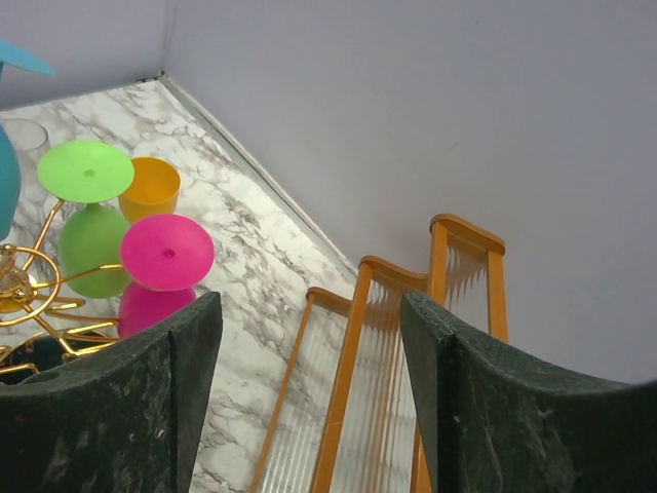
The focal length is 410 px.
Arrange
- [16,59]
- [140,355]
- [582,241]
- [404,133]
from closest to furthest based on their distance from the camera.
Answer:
[140,355] → [16,59] → [582,241] → [404,133]

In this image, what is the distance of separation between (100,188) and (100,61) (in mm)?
636

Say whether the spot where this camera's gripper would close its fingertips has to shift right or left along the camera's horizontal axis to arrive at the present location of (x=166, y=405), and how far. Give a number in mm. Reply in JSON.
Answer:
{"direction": "left", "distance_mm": 32}

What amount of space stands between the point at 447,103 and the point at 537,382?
0.56 m

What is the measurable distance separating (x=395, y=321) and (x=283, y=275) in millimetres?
220

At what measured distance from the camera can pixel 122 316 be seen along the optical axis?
0.41 meters

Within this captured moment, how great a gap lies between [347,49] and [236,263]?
398mm

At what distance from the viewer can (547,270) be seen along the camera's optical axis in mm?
577

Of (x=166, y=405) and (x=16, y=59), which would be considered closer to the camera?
(x=166, y=405)

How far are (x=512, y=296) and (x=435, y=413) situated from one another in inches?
23.16

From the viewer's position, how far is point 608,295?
1.764 feet

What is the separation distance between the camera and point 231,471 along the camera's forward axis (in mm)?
539

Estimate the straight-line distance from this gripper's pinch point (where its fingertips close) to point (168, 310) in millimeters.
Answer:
297

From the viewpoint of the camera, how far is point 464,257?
0.55 m

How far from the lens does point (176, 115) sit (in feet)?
2.83

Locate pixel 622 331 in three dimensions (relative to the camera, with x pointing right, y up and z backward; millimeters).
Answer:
(400, -113, -547)

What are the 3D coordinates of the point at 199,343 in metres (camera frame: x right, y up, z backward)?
(-0.039, -0.028, -0.120)

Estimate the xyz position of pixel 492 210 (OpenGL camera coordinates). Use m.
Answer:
(0.237, 0.056, -0.590)

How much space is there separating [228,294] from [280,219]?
205 millimetres

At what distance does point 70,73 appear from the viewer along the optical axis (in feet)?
2.61

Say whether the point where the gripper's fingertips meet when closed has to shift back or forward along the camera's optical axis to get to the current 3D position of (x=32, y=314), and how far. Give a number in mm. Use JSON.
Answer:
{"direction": "forward", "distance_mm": 139}

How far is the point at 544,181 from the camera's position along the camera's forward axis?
1.727ft

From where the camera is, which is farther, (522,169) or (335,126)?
(335,126)

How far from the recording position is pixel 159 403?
0.09 meters

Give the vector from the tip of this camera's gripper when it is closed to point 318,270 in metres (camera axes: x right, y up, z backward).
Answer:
(-0.016, -0.025, -0.633)

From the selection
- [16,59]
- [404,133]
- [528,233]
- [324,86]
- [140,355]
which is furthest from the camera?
[324,86]
